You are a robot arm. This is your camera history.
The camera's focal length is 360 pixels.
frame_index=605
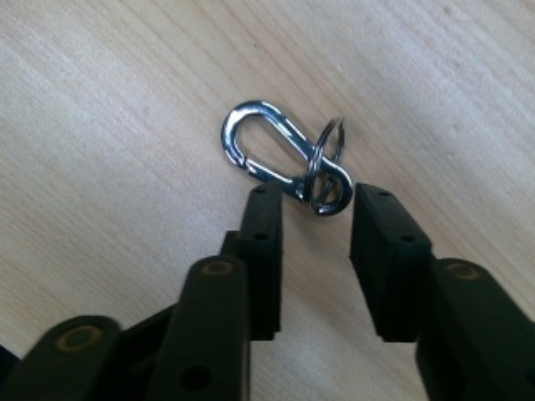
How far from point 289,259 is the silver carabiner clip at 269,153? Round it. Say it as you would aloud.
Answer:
four centimetres
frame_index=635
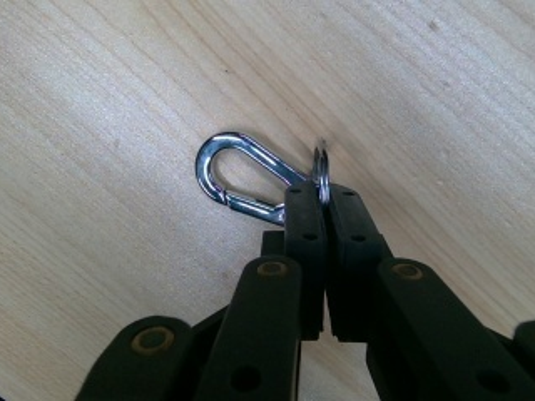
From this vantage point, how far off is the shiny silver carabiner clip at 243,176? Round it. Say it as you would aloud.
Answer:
twelve centimetres
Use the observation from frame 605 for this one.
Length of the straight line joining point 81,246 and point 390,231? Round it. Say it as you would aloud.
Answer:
eleven centimetres
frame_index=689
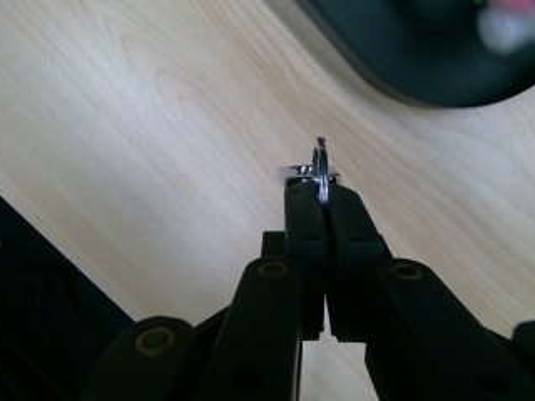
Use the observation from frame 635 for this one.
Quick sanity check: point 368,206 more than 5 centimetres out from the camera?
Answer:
yes
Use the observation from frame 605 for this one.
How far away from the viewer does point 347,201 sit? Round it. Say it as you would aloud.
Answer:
twelve centimetres
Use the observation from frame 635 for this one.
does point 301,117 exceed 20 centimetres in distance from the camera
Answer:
no
